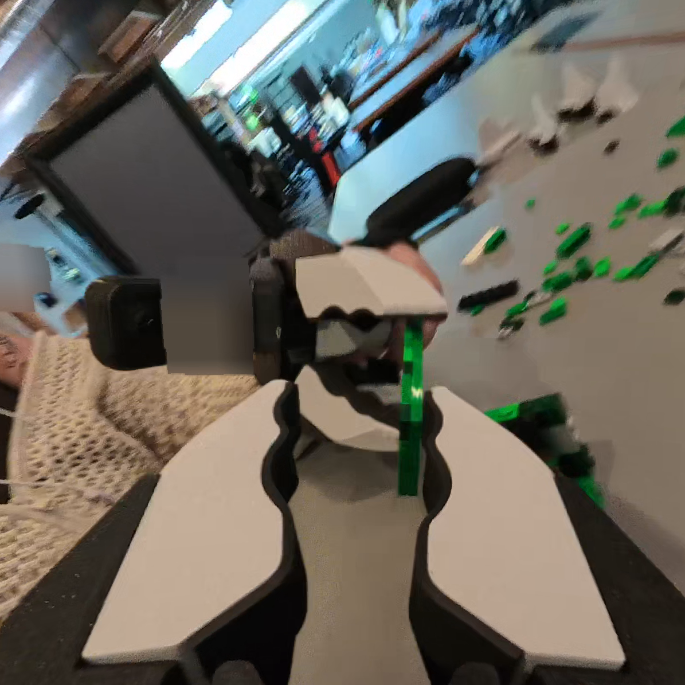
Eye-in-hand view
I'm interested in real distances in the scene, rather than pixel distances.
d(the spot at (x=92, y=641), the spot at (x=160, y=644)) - 0.9 centimetres.
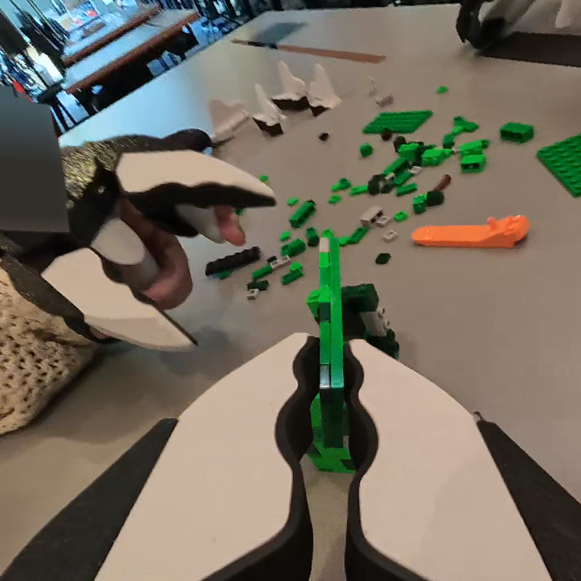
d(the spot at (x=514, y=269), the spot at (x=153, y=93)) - 137.8 centimetres.
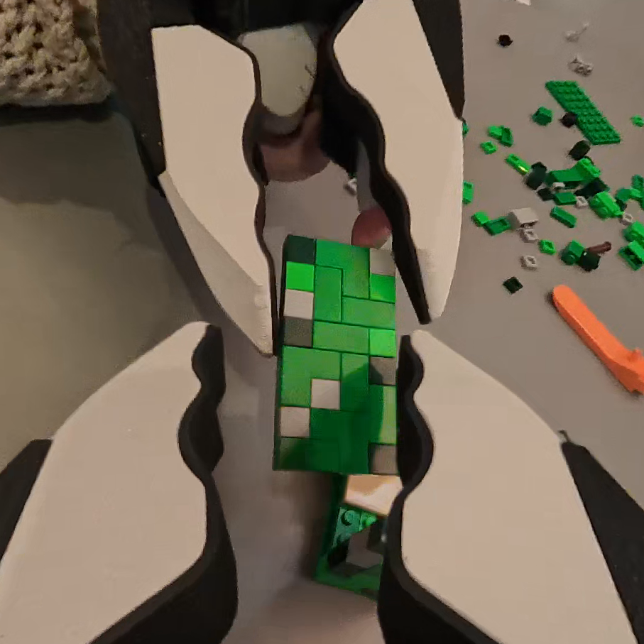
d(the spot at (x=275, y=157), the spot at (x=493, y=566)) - 18.1 centimetres.
